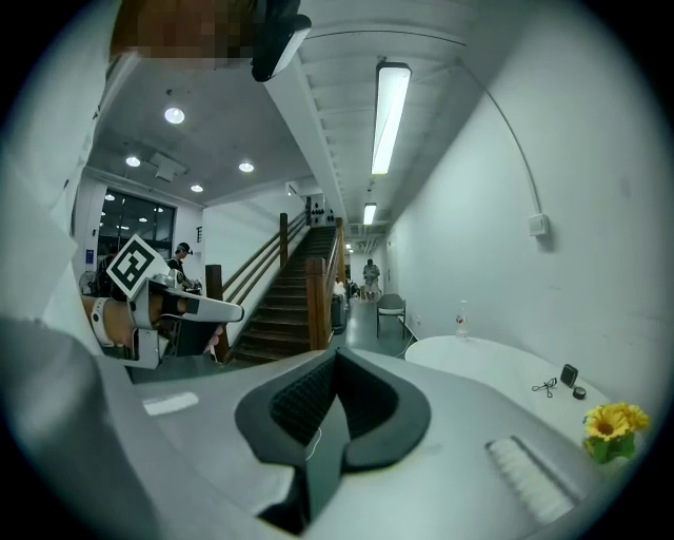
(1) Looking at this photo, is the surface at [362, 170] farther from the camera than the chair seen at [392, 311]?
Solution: Nope
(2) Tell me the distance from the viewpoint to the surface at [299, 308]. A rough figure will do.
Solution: 2.6 m
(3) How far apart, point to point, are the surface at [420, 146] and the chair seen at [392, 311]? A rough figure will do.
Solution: 2.4 m
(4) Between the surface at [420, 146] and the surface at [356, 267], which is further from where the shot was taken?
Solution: The surface at [356, 267]
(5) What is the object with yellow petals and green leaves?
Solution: A small bunch of flowers
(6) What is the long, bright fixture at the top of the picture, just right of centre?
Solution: A ceiling light
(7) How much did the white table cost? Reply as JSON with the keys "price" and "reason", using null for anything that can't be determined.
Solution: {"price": null, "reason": "The photo doesn't show what the table cost."}
